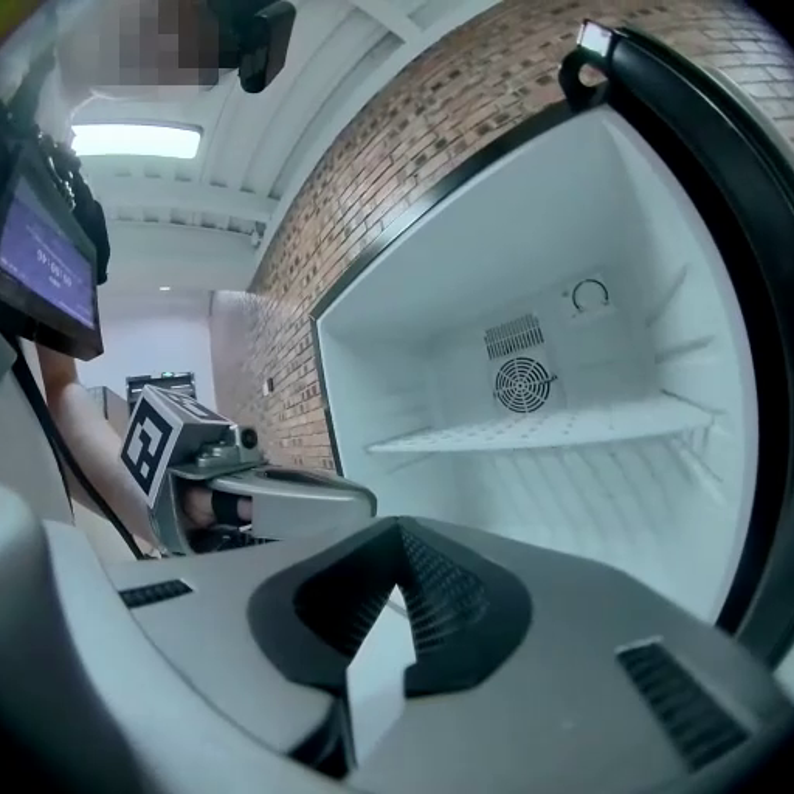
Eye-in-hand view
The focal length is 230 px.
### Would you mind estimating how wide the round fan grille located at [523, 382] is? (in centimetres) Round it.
8

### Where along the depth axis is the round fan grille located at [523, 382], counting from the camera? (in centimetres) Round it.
32

